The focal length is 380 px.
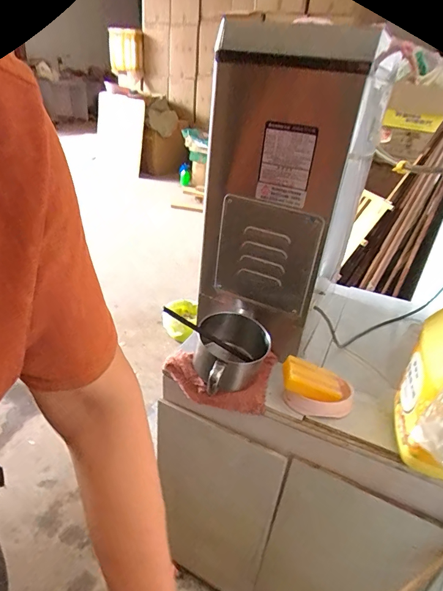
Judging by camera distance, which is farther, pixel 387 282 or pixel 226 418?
pixel 387 282

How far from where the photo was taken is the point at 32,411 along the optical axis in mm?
1586

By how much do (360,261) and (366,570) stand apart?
2.280m

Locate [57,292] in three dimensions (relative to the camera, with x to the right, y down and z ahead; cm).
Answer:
(-12.4, -0.2, 28.2)

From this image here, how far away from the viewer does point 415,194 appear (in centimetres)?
203.0

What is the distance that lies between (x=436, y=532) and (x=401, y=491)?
3.31 inches

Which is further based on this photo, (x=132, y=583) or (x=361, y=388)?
(x=361, y=388)

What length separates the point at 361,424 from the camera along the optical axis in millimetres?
707

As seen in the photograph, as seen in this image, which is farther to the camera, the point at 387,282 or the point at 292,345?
the point at 387,282

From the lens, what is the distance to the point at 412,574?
0.738 metres

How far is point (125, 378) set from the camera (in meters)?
0.375

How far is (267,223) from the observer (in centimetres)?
73.7

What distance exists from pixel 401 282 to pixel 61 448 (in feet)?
7.376

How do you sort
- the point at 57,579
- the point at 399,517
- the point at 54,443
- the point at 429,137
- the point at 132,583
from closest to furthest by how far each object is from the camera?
the point at 132,583 < the point at 399,517 < the point at 57,579 < the point at 54,443 < the point at 429,137

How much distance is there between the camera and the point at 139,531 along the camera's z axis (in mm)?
333

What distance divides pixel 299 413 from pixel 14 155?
0.650m

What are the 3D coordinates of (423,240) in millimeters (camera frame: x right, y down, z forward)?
(1151, -312, 2135)

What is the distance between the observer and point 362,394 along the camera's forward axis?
79.7 centimetres

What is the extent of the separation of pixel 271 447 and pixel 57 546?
2.757ft

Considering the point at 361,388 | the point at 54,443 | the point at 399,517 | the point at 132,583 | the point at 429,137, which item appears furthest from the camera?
the point at 429,137

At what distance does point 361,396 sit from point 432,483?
19.7 centimetres

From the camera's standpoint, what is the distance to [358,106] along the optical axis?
0.641 m

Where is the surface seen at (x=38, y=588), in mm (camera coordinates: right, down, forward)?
(-510, 818, 1048)
